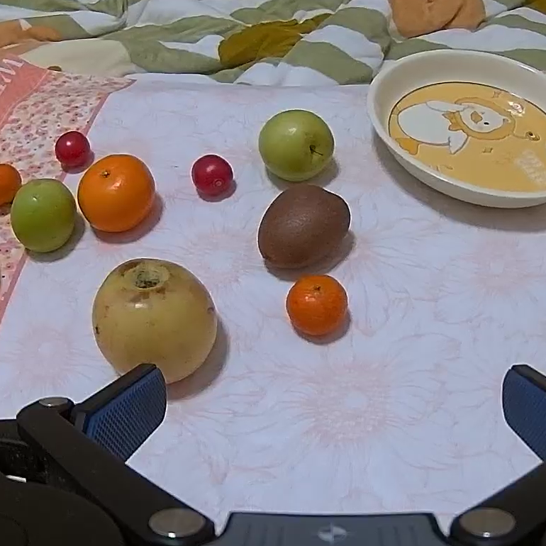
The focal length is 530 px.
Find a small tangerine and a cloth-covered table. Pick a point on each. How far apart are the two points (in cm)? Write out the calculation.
Small tangerine: at (317, 305), depth ~ 30.4 cm
Cloth-covered table: at (393, 375), depth ~ 30.3 cm
Gap across the image ~ 6.1 cm
Depth gap = 30.4 - 30.3 = 0.1 cm
Distance = sqrt(gap across the image**2 + depth gap**2) = sqrt(6.1**2 + 0.1**2) = 6.1 cm
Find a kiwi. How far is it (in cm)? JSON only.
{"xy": [303, 233], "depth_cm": 33.1}
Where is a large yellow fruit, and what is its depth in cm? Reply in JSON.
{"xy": [154, 320], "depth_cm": 26.0}
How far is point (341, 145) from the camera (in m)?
0.43
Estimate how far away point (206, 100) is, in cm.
47.3
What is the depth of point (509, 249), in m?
0.36
